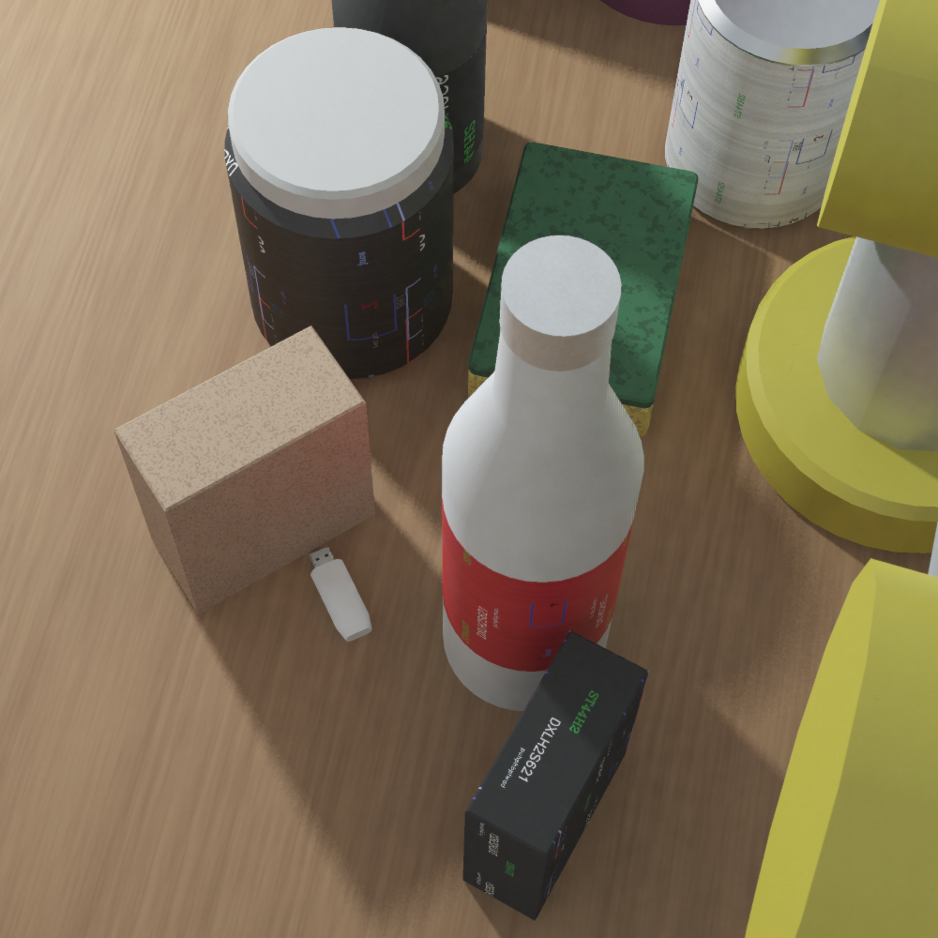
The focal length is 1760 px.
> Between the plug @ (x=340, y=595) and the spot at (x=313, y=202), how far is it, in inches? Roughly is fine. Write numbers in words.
Six inches.
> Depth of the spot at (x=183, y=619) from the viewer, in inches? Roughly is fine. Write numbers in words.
Twenty-five inches.
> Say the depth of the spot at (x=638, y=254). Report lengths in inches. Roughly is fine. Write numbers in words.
Twenty-seven inches.
